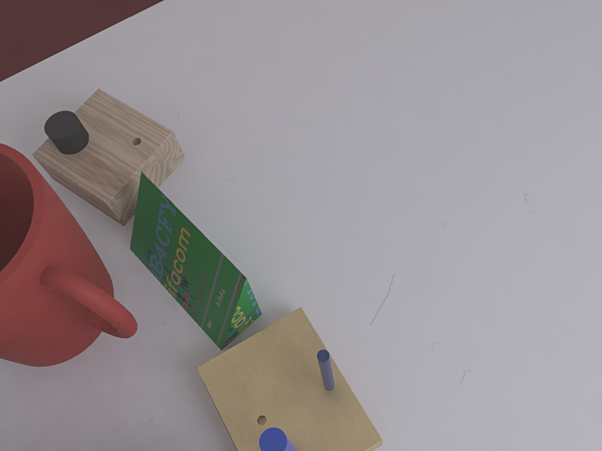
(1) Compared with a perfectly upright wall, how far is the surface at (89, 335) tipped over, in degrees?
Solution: 7
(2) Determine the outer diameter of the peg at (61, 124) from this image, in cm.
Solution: 2.1
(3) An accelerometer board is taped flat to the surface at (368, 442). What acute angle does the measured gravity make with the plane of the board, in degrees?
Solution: 89
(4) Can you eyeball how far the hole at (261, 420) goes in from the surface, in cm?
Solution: 0.5
